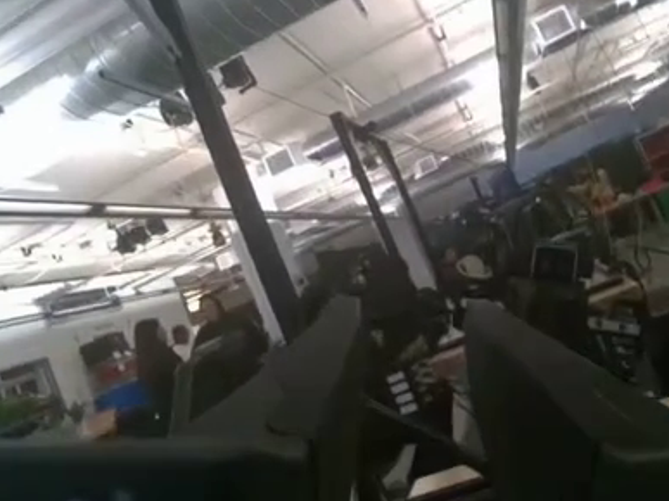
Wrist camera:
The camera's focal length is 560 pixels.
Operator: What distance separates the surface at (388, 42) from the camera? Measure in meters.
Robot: Depth: 3.900 meters.
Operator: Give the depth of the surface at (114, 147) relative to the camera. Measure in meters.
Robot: I'd estimate 3.529 meters.
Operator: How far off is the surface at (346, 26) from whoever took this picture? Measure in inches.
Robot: The depth is 139.9 inches.
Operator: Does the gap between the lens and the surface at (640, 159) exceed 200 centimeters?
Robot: Yes
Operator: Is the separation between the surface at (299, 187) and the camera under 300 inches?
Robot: Yes
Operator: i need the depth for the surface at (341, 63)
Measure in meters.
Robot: Around 3.946 meters.
